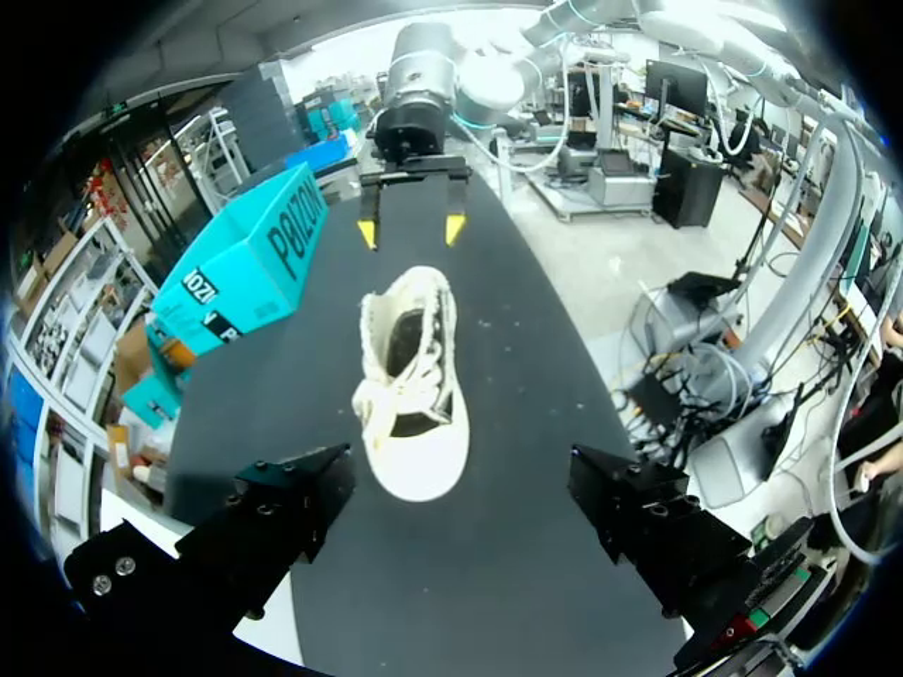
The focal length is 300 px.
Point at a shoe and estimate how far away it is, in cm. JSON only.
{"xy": [411, 381], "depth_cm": 23.3}
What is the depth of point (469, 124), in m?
0.389
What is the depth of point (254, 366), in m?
0.387
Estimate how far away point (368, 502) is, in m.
0.252
